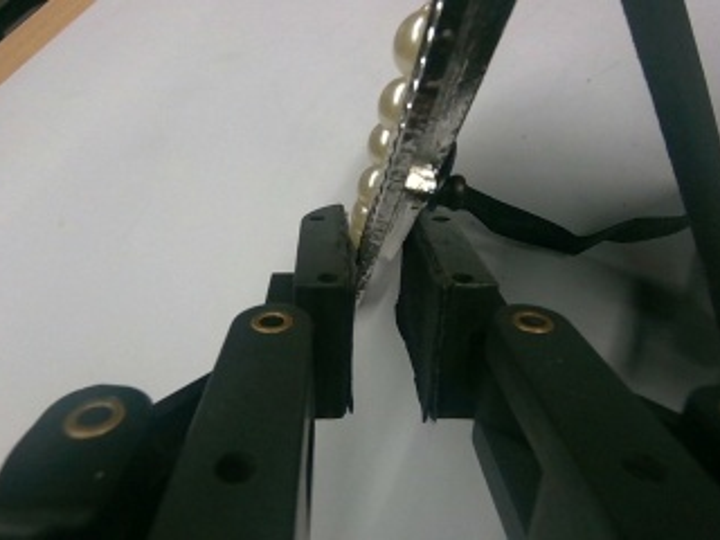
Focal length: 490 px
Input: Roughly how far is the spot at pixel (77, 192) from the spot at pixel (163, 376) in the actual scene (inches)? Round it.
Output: 5 in
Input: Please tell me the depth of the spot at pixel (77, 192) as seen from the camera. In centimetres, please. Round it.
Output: 22 cm
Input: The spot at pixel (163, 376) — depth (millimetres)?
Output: 162 mm
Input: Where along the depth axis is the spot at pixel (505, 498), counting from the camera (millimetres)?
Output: 78 mm
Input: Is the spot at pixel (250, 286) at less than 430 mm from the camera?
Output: Yes
